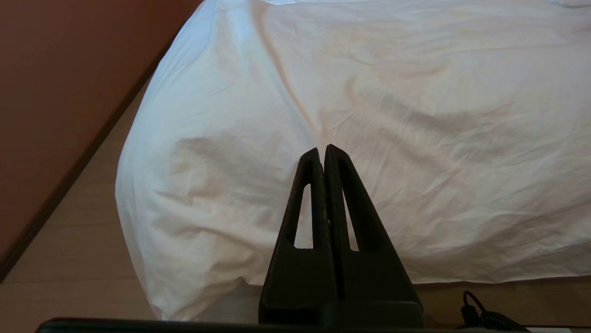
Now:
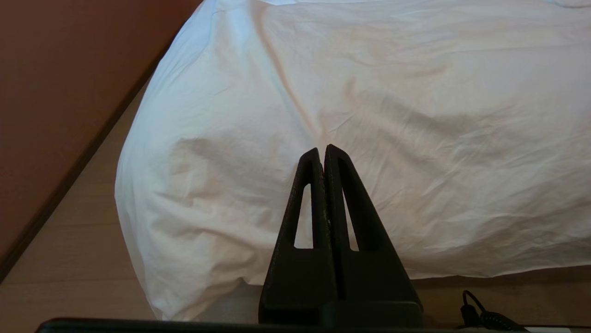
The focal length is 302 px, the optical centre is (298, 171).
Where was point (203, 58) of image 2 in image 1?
[204, 57]
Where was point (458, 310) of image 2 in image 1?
[458, 310]
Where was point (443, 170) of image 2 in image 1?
[444, 169]
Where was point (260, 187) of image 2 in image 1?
[260, 186]
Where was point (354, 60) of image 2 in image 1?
[355, 59]
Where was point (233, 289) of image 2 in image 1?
[233, 289]
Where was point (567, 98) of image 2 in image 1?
[568, 96]
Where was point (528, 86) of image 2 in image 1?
[529, 84]
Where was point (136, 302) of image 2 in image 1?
[137, 302]
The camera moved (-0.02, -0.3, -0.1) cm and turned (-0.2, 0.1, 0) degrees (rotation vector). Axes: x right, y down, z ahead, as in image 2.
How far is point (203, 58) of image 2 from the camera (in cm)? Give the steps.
Same point in image 1: (204, 57)
Lens distortion: small
Without the rotation = (204, 57) rotated by (0.2, -0.1, 0) degrees = (203, 56)
Parallax in y = 56 - 58 = -2 px, too small to triangulate
Depth by eye ≈ 42.5 cm
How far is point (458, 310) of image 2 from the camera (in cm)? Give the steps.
Same point in image 1: (458, 310)
Lens distortion: small
Without the rotation = (458, 310) rotated by (0.2, -0.1, 0) degrees = (457, 309)
Parallax in x = 457 - 458 = -1 px, too small to triangulate
Depth by eye ≈ 69.3 cm
